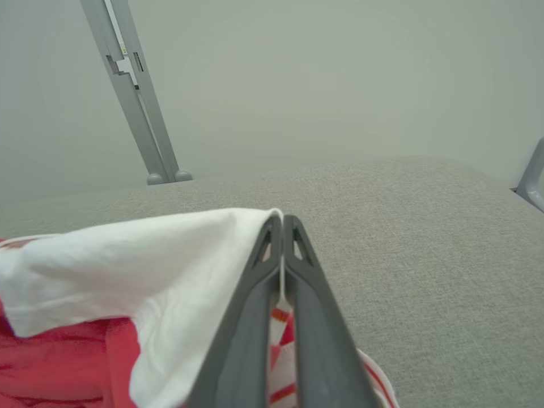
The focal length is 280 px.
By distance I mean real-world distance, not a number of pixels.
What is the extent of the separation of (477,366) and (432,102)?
62.4cm

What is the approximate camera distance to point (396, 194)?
0.316 meters

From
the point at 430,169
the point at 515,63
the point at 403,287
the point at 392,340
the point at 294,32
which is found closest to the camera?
the point at 392,340

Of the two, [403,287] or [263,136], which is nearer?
[403,287]

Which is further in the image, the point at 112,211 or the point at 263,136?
the point at 263,136

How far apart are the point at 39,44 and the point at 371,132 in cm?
71.3

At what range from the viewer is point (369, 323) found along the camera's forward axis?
19.1 cm

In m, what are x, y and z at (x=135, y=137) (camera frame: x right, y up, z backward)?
(-0.311, 0.151, -0.634)

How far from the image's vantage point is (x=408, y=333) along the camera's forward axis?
0.183 metres

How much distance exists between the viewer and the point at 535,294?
0.661 ft

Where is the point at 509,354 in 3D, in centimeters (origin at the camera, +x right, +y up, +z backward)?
(14.8, -9.4, -16.8)

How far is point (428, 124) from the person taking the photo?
2.177 feet

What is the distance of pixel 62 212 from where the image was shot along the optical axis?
13.41 inches

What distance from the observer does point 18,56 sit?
520 mm

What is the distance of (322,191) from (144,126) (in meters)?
0.475

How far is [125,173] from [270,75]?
0.417 metres

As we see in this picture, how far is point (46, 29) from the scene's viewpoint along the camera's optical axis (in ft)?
1.637

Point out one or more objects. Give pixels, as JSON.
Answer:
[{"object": "white cloth", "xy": [149, 266]}]
